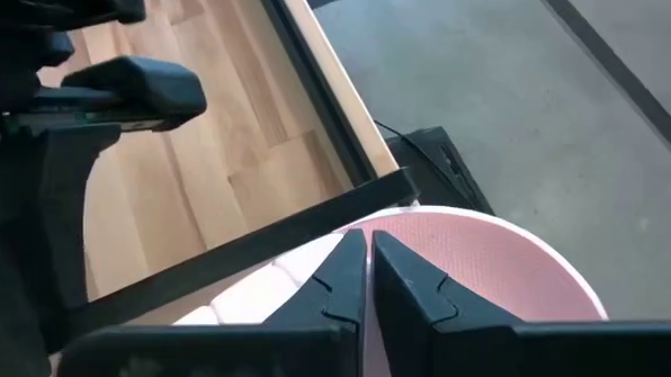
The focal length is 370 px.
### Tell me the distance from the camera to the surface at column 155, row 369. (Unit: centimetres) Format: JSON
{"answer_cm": 3.6}

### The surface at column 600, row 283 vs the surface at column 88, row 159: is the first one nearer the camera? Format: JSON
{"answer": false}

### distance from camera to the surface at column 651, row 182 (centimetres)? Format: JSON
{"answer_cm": 113.0}

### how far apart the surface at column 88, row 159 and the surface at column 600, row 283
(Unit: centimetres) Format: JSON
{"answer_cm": 128.8}

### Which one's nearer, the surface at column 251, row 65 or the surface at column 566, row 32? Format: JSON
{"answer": "surface at column 251, row 65"}

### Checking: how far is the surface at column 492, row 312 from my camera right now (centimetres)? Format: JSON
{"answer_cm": 6.0}

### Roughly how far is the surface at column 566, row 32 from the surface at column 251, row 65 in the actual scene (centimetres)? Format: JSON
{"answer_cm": 142.3}

